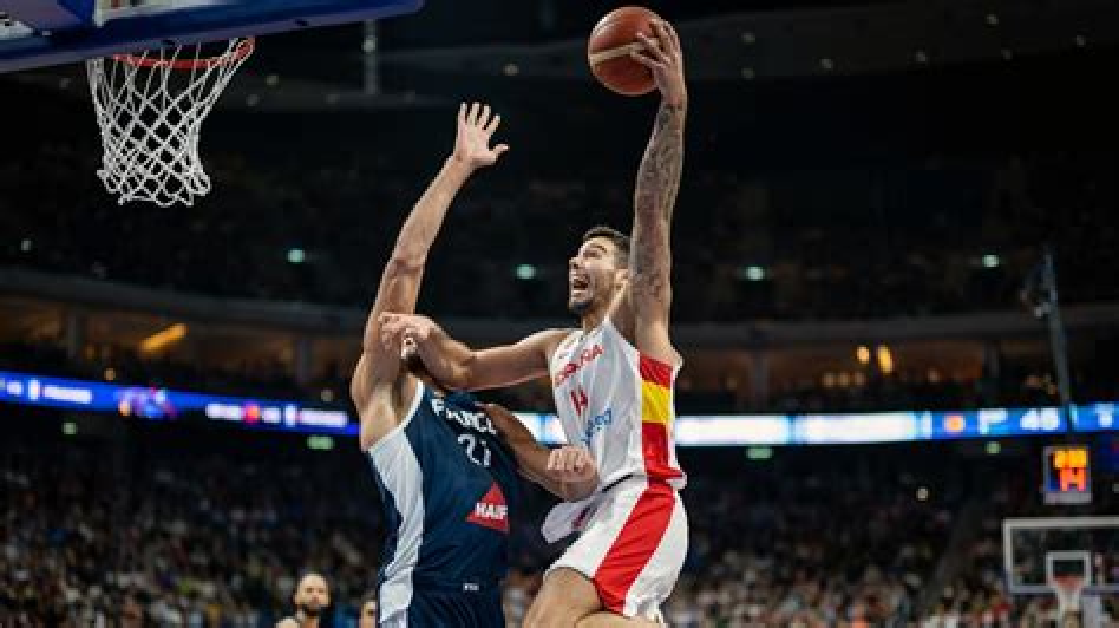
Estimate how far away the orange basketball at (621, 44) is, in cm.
542.6
